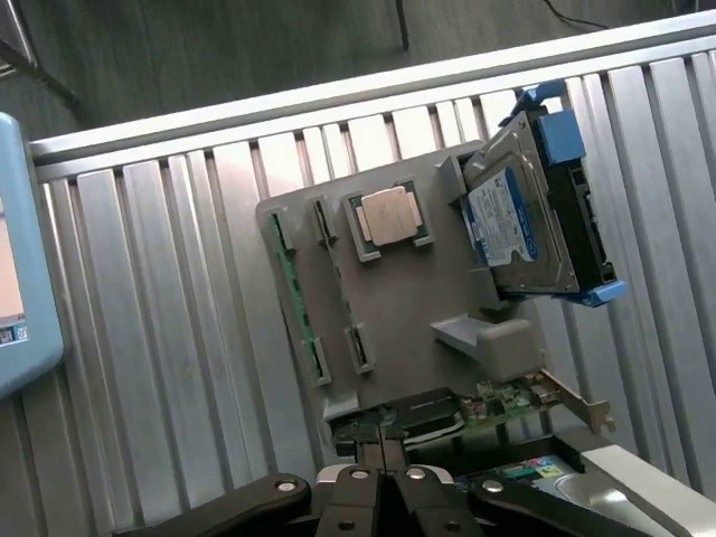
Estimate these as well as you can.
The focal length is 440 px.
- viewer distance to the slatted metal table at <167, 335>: 38 cm
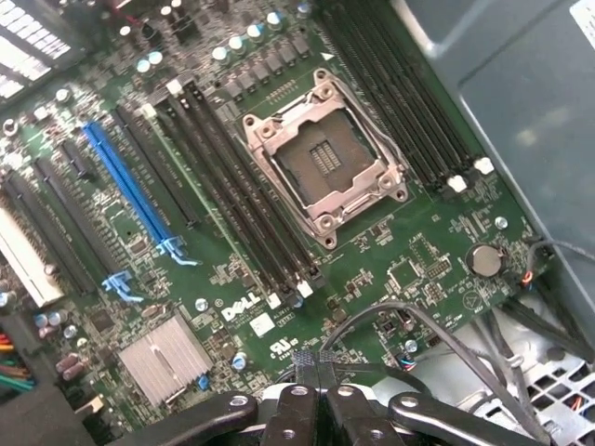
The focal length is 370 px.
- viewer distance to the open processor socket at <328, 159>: 24 cm
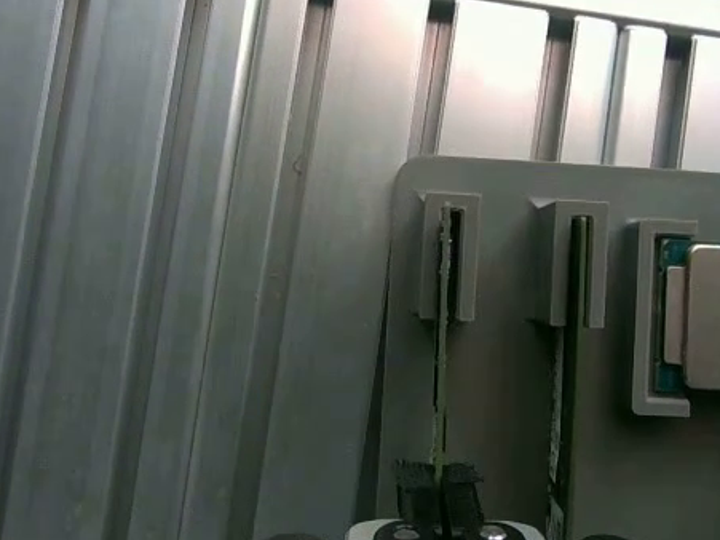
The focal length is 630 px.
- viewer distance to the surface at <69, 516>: 21 cm
